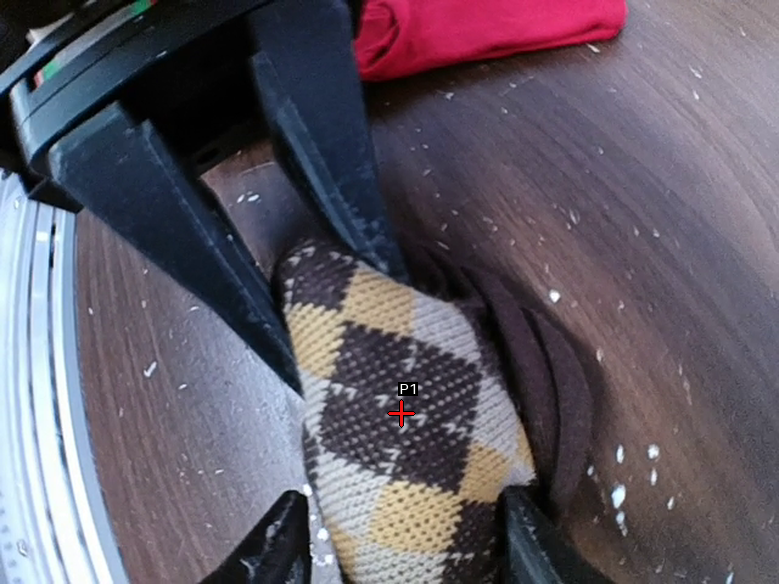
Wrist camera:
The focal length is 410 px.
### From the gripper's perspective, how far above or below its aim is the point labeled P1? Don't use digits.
Up by four centimetres.

